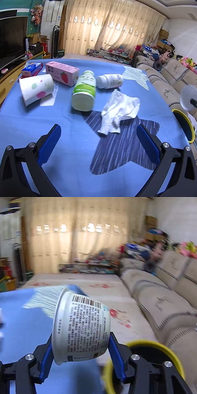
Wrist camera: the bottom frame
Who's closer to the camera, the yellow-rimmed bin near (172, 353) or the yogurt cup near (81, 328)?
[A] the yogurt cup [B] the yellow-rimmed bin

[A] the yogurt cup

How far is the yogurt cup near (81, 328) away from the yellow-rimmed bin near (172, 353)?
[A] 3 in [B] 13 in [C] 6 in [D] 28 in

[B] 13 in

please estimate depth for the surface at (0, 355)
[A] 6 in [B] 2 in [C] 3 in [D] 1 in

[A] 6 in

What is the direct line distance between the surface at (138, 283) and the surface at (78, 368)?
[A] 56 in [B] 118 in [C] 27 in

[A] 56 in

Between the surface at (120, 259) and the surface at (174, 342), how far is it?
[A] 323 in [B] 81 in [C] 161 in [D] 645 in

[B] 81 in

which is nearer, the surface at (78, 368) or the surface at (174, 342)
[A] the surface at (78, 368) [B] the surface at (174, 342)

[A] the surface at (78, 368)

So how far is the surface at (93, 217) from the surface at (97, 353)?
[A] 112 in [B] 165 in [C] 241 in

[A] 112 in

Depth to the surface at (97, 353), please.
[A] 6 in [B] 4 in

[B] 4 in

